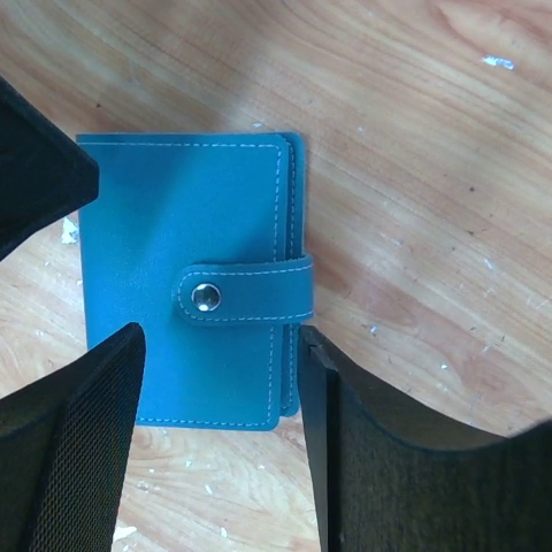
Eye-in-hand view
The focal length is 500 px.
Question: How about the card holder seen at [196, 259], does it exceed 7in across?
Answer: No.

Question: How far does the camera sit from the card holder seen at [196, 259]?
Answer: ~16.6cm.

